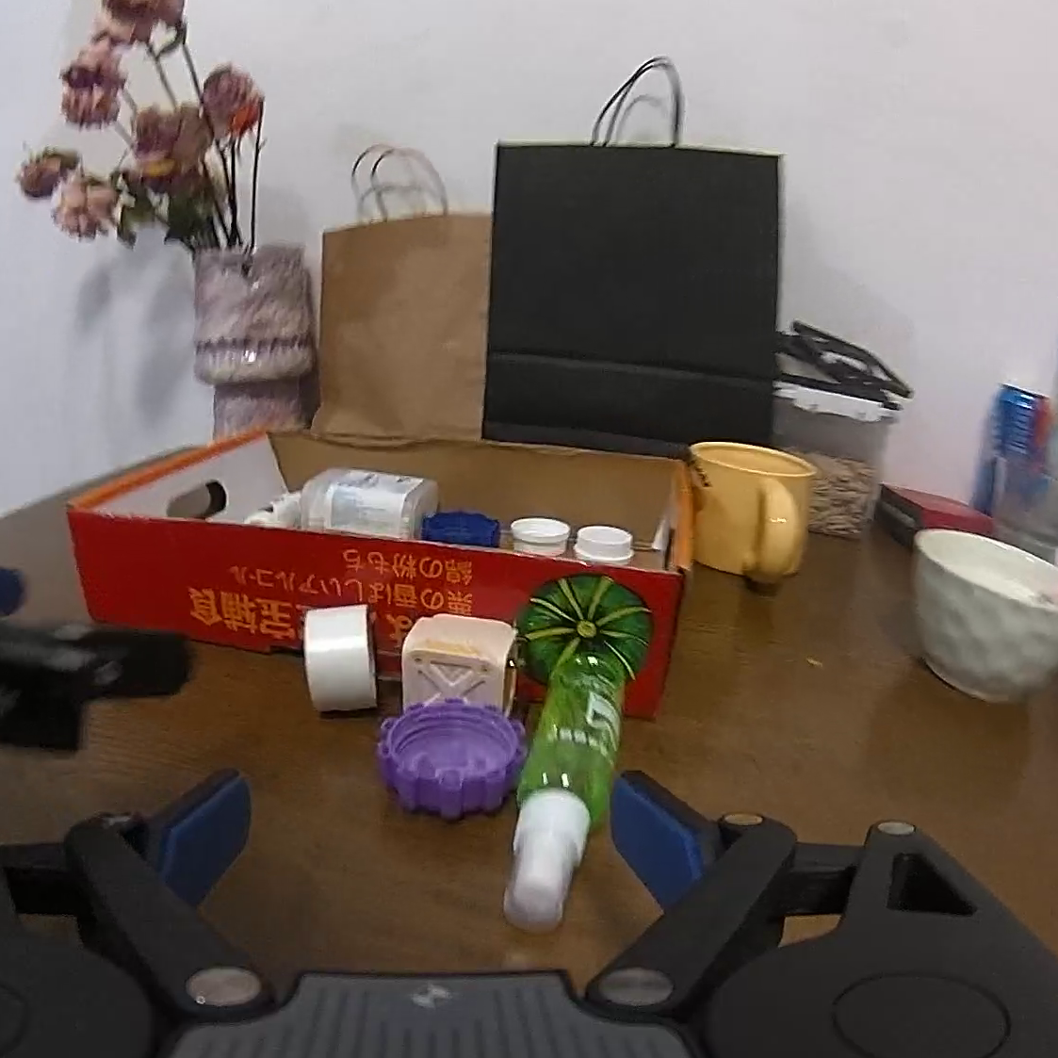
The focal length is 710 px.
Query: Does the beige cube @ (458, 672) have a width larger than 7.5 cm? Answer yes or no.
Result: No.
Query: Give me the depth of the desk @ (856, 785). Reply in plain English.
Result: The depth at the desk @ (856, 785) is 25.1 cm.
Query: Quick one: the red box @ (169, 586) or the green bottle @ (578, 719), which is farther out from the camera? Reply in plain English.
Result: Checking the green bottle @ (578, 719) against the red box @ (169, 586), the farther from the camera turns out to be the red box.
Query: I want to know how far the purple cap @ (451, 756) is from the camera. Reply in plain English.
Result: The range from the camera to the purple cap @ (451, 756) is 24.8 cm.
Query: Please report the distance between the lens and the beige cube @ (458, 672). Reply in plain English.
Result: Seen from the camera, the beige cube @ (458, 672) lies at a depth of 27.9 cm.
